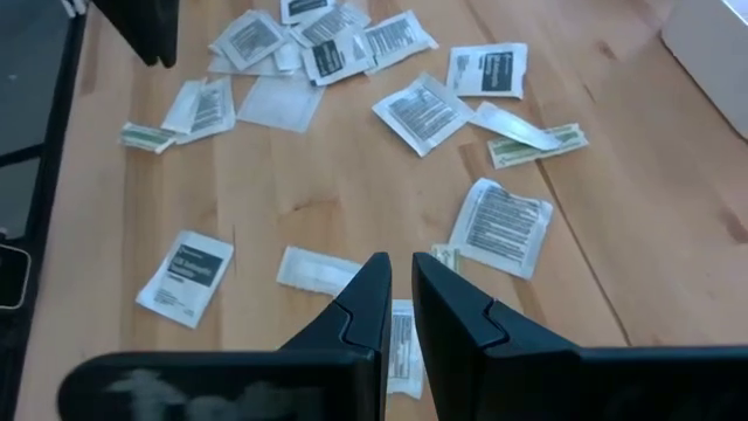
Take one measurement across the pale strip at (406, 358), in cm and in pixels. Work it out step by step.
Actual size ≈ 5.1 cm
Edge pixels: (405, 394), (410, 299)
Size in pixels = √((410 - 405)² + (394 - 299)²) = 95 px
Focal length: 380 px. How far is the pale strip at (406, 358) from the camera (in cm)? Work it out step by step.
Distance = focal length · actual size / size in pixels = 380 · 5.1 / 95 = 20.4 cm
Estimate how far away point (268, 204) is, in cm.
27.0
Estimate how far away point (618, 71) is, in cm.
26.7
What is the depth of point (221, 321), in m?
0.239
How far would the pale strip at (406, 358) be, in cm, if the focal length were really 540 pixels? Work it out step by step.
Distance = focal length · actual size / size in pixels = 540 · 5.1 / 95 = 29.0 cm
